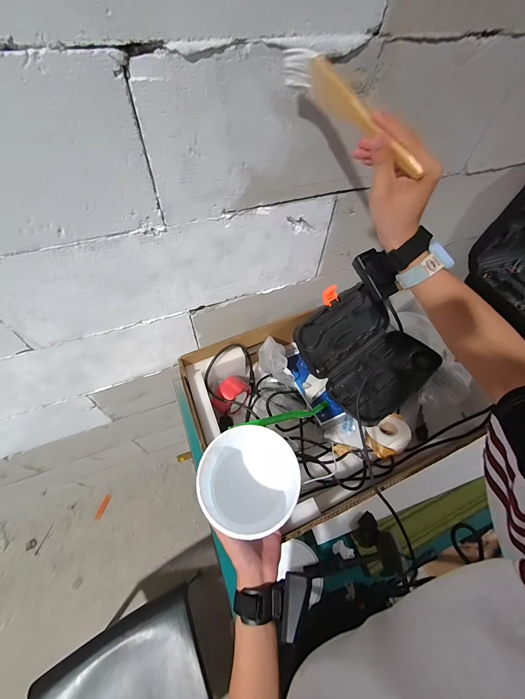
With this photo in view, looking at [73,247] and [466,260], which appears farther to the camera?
[466,260]

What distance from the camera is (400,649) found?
248 mm

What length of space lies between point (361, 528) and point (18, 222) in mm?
789

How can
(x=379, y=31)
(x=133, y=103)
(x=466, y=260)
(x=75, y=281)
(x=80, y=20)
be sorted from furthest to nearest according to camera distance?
(x=466, y=260)
(x=75, y=281)
(x=379, y=31)
(x=133, y=103)
(x=80, y=20)

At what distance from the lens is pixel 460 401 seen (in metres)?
0.698

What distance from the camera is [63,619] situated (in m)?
0.974

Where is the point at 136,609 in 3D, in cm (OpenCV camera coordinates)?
(-44.3, 91.5, 103.7)

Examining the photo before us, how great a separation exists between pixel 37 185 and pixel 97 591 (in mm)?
1278

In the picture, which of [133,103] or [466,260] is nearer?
[133,103]

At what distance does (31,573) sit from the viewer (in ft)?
3.307

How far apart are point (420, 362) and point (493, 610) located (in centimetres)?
53.7

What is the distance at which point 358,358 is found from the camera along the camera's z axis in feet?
2.311

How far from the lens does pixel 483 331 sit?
333mm

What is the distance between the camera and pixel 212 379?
0.643 m

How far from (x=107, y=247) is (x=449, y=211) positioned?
2.599ft

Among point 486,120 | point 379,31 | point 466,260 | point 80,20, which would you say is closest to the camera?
point 80,20

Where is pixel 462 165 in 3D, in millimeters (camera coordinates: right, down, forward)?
(403, -370, 594)

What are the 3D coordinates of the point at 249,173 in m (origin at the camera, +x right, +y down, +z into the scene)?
(-0.019, -0.262, 0.441)

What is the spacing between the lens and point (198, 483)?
0.351m

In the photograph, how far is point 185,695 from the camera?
0.677 m

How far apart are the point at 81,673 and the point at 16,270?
2.988ft

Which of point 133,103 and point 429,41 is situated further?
point 429,41

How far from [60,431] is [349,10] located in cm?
96.3
